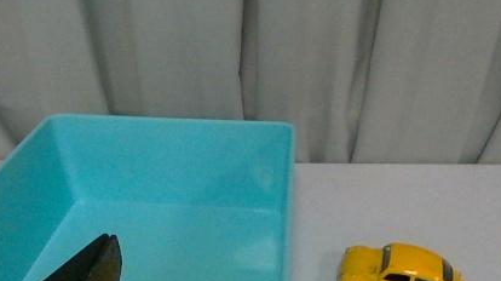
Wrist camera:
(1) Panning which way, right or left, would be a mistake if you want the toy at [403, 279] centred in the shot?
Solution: left
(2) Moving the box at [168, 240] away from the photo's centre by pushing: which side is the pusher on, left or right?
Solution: right
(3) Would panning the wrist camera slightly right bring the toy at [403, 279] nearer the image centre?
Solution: yes
